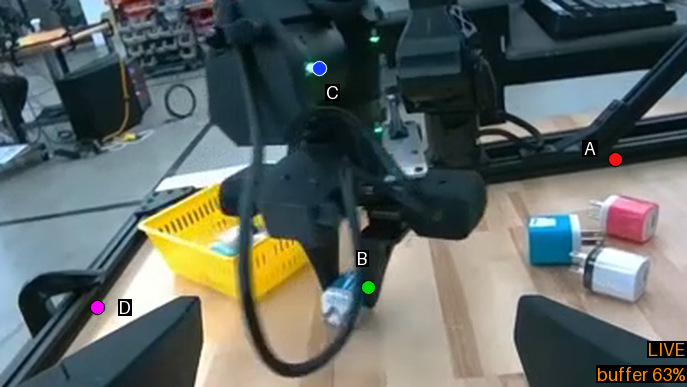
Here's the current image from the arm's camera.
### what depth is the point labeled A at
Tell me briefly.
Estimated at 0.567 m.

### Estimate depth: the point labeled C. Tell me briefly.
Around 0.285 m.

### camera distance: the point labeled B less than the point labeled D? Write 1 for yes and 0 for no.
1

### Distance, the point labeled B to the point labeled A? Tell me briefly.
roughly 0.321 m

